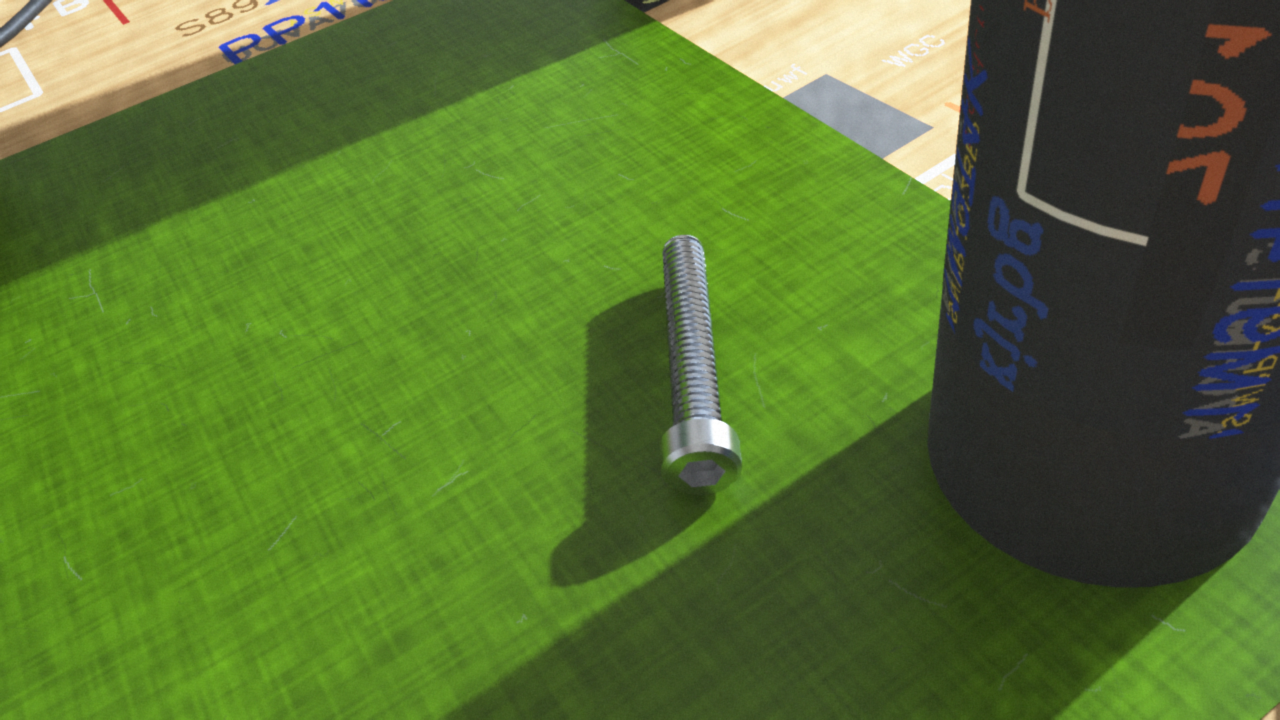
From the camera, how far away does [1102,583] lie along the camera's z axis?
171 mm

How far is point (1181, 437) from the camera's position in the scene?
142 millimetres

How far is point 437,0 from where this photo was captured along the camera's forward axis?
14.38 inches

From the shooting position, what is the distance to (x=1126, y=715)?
15.6 cm

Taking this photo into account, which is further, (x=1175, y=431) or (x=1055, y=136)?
(x=1175, y=431)

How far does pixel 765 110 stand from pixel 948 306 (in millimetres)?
139

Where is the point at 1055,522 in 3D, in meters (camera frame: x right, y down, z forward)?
(0.068, 0.027, 0.165)

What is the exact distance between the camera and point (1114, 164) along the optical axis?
11.7 centimetres

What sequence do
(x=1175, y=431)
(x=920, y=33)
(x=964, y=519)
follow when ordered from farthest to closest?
1. (x=920, y=33)
2. (x=964, y=519)
3. (x=1175, y=431)

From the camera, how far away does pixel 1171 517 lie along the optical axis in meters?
0.156

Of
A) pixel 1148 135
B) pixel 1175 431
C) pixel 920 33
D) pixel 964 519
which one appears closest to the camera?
pixel 1148 135

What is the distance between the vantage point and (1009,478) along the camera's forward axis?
0.542 ft

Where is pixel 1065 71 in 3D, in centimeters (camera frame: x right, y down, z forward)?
(4.9, -3.3, 11.5)

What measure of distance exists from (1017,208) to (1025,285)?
12mm

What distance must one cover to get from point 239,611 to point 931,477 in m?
0.135

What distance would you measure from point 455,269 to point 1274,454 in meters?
0.181

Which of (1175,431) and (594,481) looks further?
(594,481)

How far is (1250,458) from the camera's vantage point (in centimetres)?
14.7

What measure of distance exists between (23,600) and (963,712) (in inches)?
7.11

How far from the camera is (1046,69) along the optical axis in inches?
4.59

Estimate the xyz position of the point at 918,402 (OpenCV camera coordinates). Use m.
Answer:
(0.057, 0.009, 0.205)

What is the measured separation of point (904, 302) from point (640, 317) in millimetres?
60
